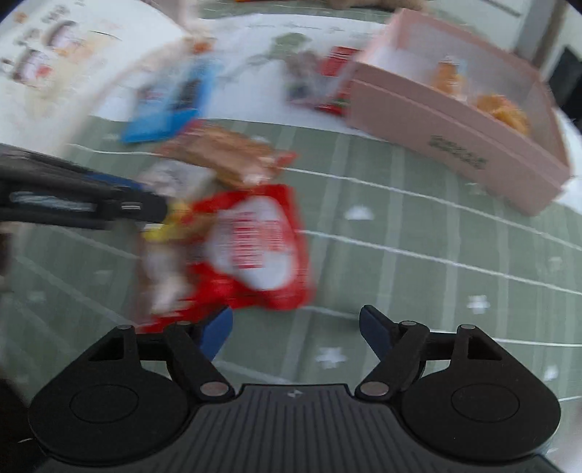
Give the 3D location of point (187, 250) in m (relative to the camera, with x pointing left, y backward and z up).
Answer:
(0.072, -0.173, -0.004)

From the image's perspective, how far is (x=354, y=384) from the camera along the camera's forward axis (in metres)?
0.15

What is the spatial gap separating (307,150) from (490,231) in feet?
0.57

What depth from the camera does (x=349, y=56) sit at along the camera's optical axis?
0.865 feet

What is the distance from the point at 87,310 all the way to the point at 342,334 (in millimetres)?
214

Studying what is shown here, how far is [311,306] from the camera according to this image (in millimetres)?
176

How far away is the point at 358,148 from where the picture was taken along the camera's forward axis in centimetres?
22.0

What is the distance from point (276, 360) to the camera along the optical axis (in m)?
0.16

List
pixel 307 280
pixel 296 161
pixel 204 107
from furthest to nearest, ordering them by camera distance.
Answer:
pixel 204 107, pixel 296 161, pixel 307 280

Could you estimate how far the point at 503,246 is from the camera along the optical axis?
0.18 meters

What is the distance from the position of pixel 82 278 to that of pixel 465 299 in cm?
32.3

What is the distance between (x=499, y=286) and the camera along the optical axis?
16.6 cm

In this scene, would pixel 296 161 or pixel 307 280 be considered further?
pixel 296 161

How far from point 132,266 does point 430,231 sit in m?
0.24

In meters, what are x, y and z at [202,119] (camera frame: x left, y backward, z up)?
(0.095, -0.249, 0.130)

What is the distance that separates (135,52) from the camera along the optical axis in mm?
272

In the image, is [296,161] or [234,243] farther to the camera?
[296,161]

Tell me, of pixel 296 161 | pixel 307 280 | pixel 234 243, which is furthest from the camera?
pixel 296 161

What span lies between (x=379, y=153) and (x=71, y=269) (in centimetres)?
30.9

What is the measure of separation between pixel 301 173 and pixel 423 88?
4.64 inches

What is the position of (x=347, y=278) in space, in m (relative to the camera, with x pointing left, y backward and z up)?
(-0.036, -0.181, -0.023)

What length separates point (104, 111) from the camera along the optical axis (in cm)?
26.9

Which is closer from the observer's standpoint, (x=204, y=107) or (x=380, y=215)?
(x=380, y=215)
